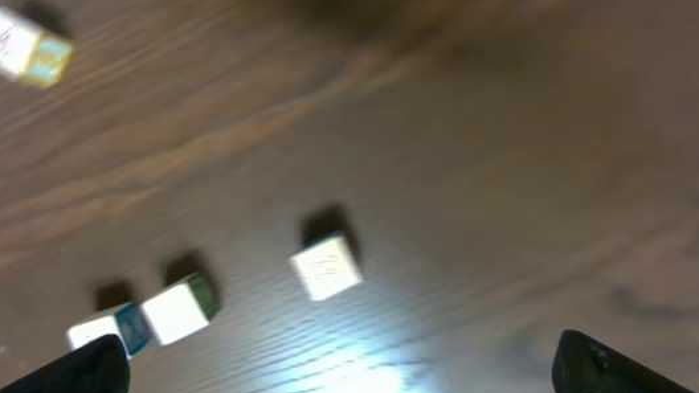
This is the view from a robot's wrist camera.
- Work out whether, in its camera frame, the gripper shifts up or down to point straight at the block at (20,49).
= up
- Tell me how far into the scene the block at (20,49) sits, measured from the camera. I need it in mm. Digits only.
= 250
- State the lateral offset of the block at (20,49) with respect to the gripper tips. I need it in mm. Digits only. Positive means right.
= -185
